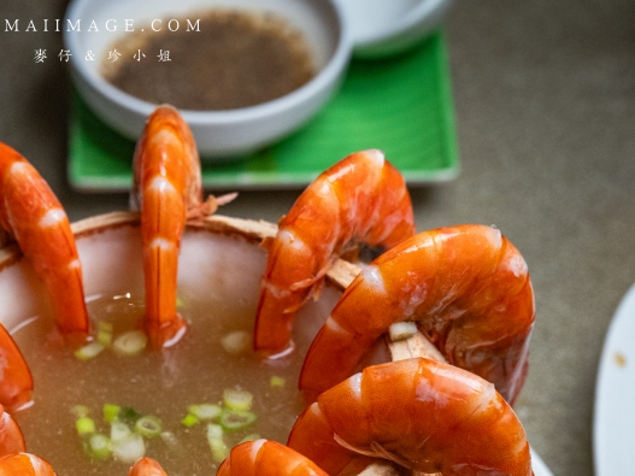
what is distance of the brown sauce in bowl located at (215, 63) to the camera

68.6 cm

Give me the depth of the green rectangular tray located at (335, 133).

69.6 cm

What size is the brown sauce in bowl located at (215, 63) along its longest edge?

7.9 cm

